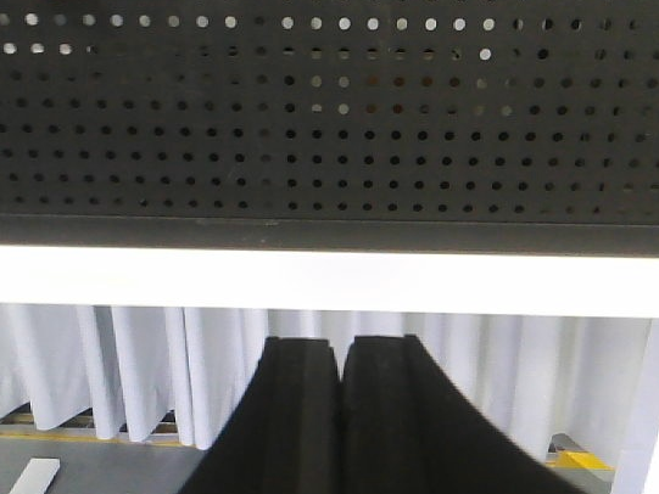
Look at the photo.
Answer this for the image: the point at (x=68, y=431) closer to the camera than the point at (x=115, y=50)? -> No.
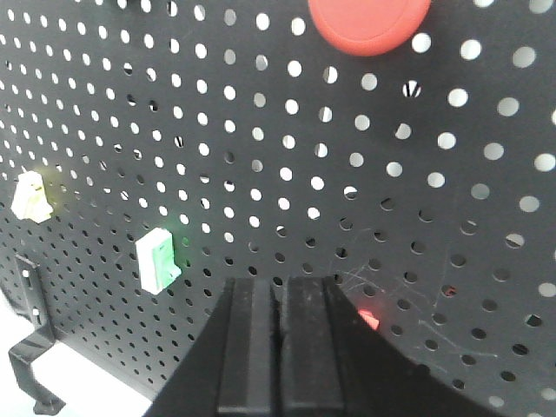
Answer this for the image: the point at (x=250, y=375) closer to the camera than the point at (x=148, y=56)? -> Yes.
